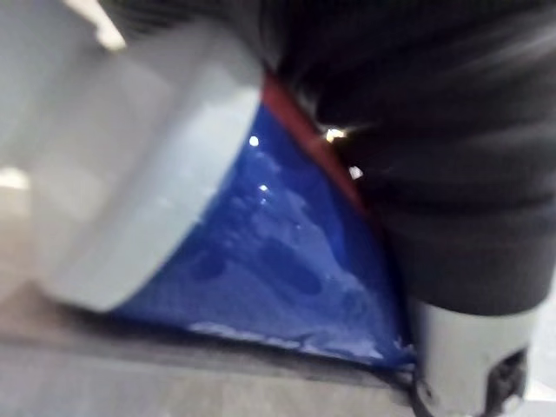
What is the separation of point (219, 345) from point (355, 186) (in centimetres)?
5.0

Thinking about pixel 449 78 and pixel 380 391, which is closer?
pixel 449 78

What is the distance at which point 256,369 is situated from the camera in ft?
0.216

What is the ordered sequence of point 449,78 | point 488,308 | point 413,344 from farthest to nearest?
point 413,344
point 488,308
point 449,78

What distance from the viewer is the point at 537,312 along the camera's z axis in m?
0.062

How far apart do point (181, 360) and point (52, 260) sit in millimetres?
30

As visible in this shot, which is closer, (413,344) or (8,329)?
(8,329)

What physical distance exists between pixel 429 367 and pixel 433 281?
3.5cm

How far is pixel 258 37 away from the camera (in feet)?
0.154

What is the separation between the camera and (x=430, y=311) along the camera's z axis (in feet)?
0.233

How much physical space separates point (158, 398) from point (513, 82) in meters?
0.079

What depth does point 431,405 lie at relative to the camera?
92 mm

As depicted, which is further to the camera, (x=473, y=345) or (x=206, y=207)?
(x=473, y=345)

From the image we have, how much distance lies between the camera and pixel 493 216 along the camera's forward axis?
0.050 m

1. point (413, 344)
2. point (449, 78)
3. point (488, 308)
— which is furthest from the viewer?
point (413, 344)

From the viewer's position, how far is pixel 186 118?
3.9cm

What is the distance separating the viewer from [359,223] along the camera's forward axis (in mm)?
63

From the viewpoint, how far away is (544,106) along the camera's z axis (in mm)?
41

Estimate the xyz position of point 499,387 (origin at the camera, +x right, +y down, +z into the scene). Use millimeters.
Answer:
(64, 50, 76)

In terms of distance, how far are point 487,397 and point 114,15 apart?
0.439 ft

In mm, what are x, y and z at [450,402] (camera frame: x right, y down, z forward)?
(56, 61, 87)

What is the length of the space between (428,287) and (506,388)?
0.043 meters

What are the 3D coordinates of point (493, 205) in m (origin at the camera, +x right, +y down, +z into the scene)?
(0.039, -0.002, 0.049)
